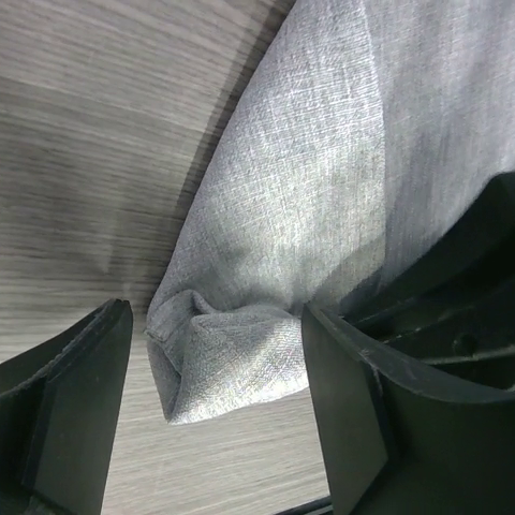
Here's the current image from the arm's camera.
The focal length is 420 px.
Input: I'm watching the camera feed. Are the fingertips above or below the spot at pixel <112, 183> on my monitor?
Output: In the image, the fingertips are below the spot at pixel <112, 183>.
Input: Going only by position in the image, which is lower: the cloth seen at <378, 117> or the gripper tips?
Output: The gripper tips are lower in the image.
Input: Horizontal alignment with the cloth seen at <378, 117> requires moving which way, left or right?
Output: Right, I think.
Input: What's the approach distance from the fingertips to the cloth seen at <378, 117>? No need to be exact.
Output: Something like 0.06 m.
